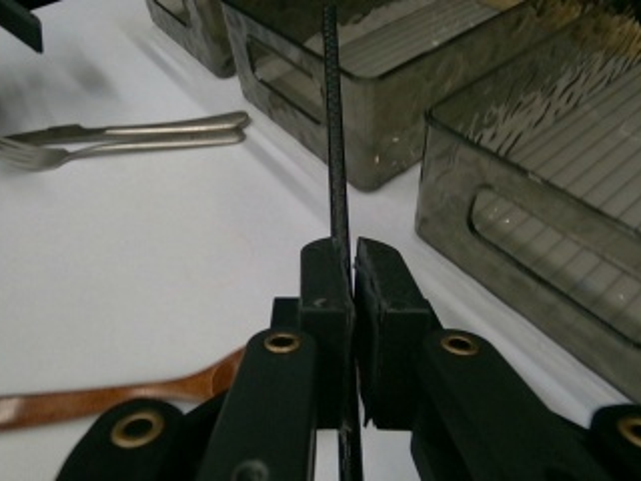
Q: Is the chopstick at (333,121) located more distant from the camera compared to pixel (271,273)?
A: No.
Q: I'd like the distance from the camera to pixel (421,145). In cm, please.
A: Pixel (421,145) sits about 26.6 cm away.
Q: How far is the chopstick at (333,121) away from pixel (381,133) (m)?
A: That's roughly 0.105 m.
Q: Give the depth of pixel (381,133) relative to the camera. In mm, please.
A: Approximately 234 mm.
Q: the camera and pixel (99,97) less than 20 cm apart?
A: No.
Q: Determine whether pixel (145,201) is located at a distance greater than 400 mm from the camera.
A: No.
